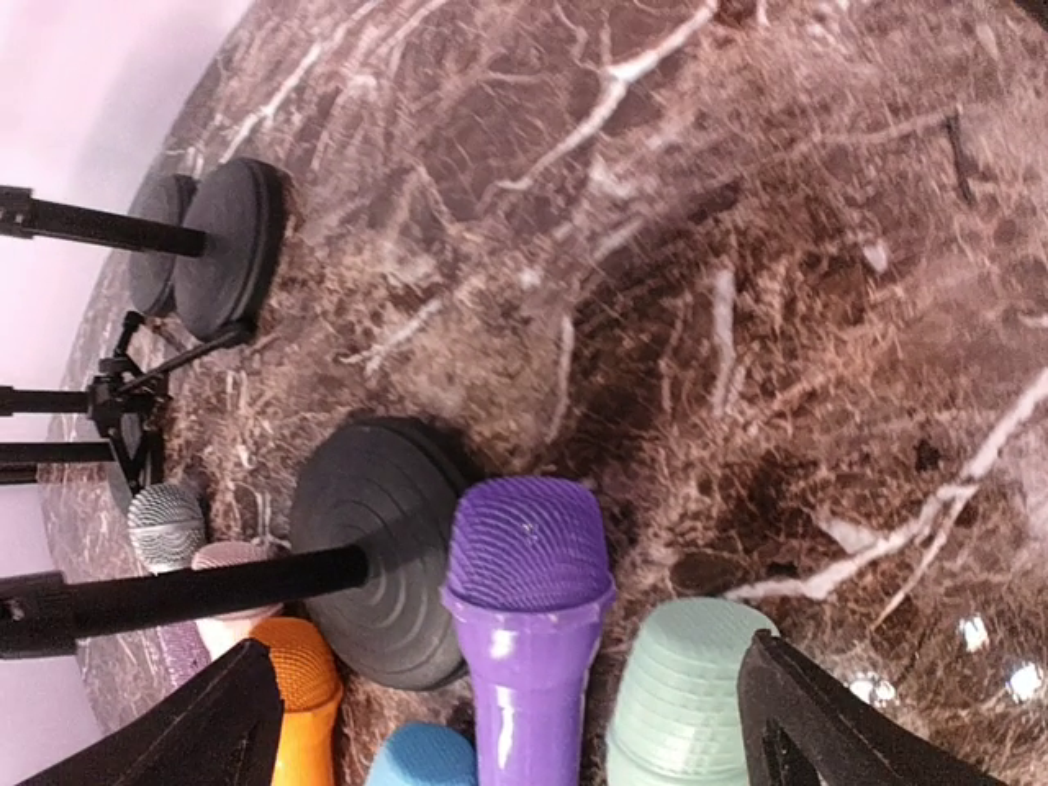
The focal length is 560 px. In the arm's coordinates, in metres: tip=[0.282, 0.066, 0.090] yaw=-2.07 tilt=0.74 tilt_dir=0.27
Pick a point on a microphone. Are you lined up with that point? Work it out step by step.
Microphone: pixel (529, 590)
Where the gripper would land, going straight down: (654, 578)
Gap right in the image ≈ -0.019 m
Gap up in the image ≈ 0.004 m
Image right, in the arm's axes = (cos(yaw), sin(yaw)) = (cos(-2.07), sin(-2.07)) = (-0.479, -0.878)
Image up, in the arm's axes = (-sin(yaw), cos(yaw)) = (0.878, -0.479)
Move = gap right × image right + gap up × image up = -0.019 × (-0.479, -0.878) + 0.004 × (0.878, -0.479) = (0.013, 0.015) m
New position = tip + move = (0.282, 0.066) + (0.013, 0.015) = (0.295, 0.081) m
Length of the move = √(0.013² + 0.015²) = 0.01985 m
Lined up (within 0.02 m)? 0.01985 < 0.02, so yes
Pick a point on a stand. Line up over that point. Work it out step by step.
Stand: pixel (223, 249)
Where the gripper would land, going straight down: (654, 578)
Gap right in the image ≈ -0.223 m
Gap up in the image ≈ 0.142 m
Image right, in the arm's axes = (cos(yaw), sin(yaw)) = (cos(-2.07), sin(-2.07)) = (-0.479, -0.878)
Image up, in the arm's axes = (-sin(yaw), cos(yaw)) = (0.878, -0.479)
Move = gap right × image right + gap up × image up = -0.223 × (-0.479, -0.878) + 0.142 × (0.878, -0.479) = (0.231, 0.128) m
New position = tip + move = (0.282, 0.066) + (0.231, 0.128) = (0.513, 0.194) m
Length of the move = √(0.231² + 0.128²) = 0.264 m
Lined up already (within 0.02 m)? 0.264 ≥ 0.02, so no
